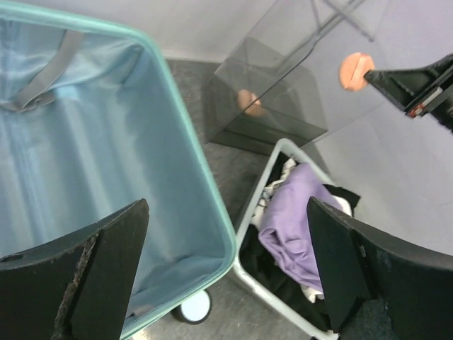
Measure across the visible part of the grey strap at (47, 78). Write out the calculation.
True size: about 14.0 cm
Edge pixels: (17, 112), (81, 42)
Size in pixels = sqrt((81 - 17)^2 + (112 - 42)^2) = 95 px
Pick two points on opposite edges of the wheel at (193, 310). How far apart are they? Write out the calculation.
True size: about 5.5 cm
Edge pixels: (179, 321), (211, 298)
Size in pixels = sqrt((211 - 179)^2 + (321 - 298)^2) = 39 px
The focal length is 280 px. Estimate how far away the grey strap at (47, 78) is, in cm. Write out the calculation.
Distance from the camera = focal length * true size / size in pixels = 280 * 14.0 / 95 = 41.3 cm
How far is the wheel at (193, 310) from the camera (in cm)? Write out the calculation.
Distance from the camera = focal length * true size / size in pixels = 280 * 5.5 / 39 = 39.5 cm
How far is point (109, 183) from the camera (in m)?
0.438
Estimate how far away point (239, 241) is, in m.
0.437
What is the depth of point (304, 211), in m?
0.556
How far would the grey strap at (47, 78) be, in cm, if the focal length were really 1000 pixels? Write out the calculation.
Distance from the camera = focal length * true size / size in pixels = 1000 * 14.0 / 95 = 147.4 cm
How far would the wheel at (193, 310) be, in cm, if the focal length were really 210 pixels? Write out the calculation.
Distance from the camera = focal length * true size / size in pixels = 210 * 5.5 / 39 = 29.6 cm
